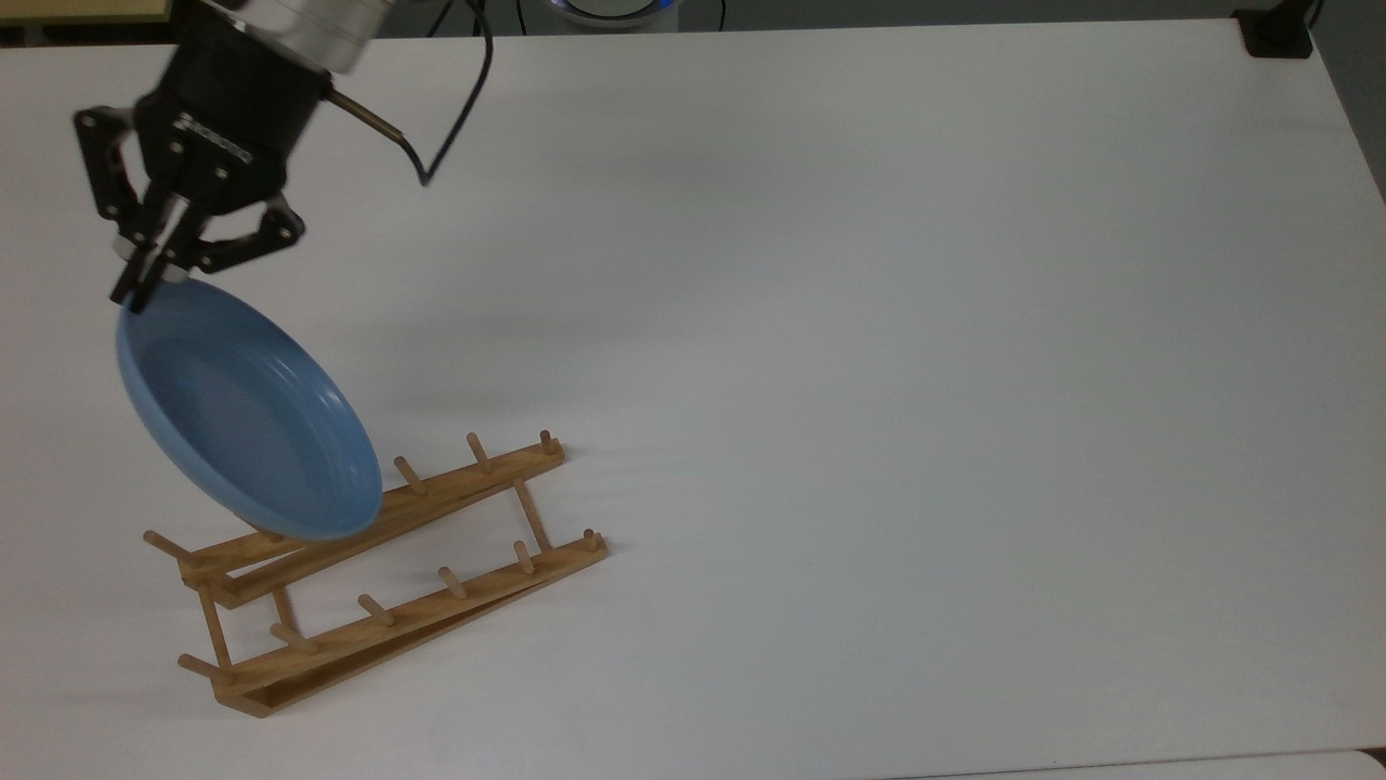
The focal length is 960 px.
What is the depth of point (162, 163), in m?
0.527
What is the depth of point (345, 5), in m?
0.502
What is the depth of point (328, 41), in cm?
50.8
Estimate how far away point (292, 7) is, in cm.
48.7
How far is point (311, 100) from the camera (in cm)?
53.2
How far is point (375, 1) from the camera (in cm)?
51.4
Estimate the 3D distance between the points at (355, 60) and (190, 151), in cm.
10.4
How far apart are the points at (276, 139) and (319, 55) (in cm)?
5.3
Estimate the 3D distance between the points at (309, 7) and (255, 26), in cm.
3.3
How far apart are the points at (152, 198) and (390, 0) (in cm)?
17.1
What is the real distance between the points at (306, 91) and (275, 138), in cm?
3.1
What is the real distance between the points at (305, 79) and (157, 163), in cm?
9.5
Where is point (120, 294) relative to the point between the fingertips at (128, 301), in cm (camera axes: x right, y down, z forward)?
0.1, -0.4, -0.9
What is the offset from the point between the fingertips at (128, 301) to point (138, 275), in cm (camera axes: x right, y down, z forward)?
0.6, -1.5, -0.1
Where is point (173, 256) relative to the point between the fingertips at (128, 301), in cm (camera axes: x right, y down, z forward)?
3.5, -2.4, -1.6
